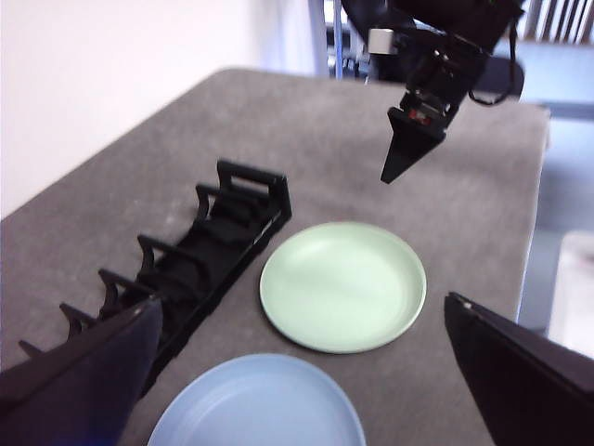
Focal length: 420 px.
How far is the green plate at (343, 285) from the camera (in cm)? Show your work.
Real size ≈ 20.3 cm
Edges: (260, 287), (425, 287)
Size in the image = 425 − 260 = 165 px
Distance from the camera = focal length × real size ÷ size in the image = 420 × 20.3 ÷ 165 = 51.7 cm
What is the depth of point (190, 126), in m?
0.881
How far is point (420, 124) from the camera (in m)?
0.435
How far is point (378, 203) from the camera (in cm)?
64.5
